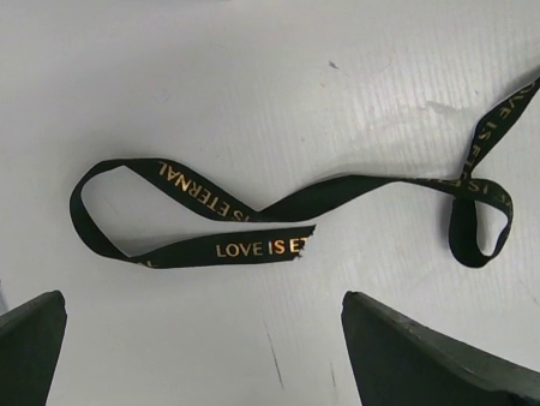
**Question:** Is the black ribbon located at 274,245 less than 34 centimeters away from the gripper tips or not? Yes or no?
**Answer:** Yes

